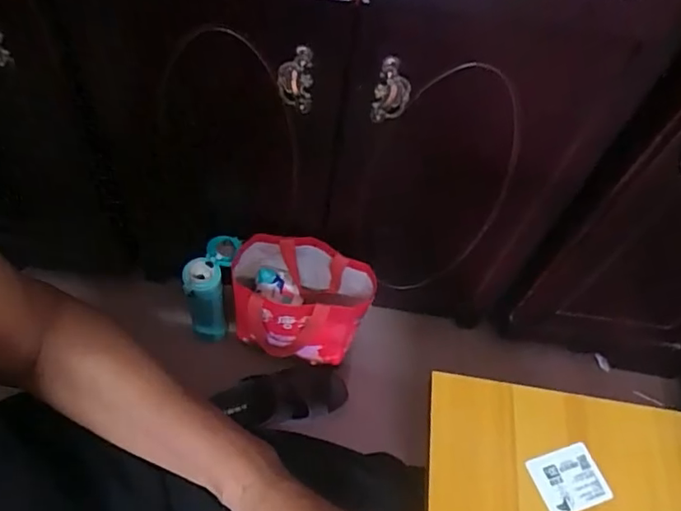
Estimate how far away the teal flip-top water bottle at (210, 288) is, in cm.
97.5
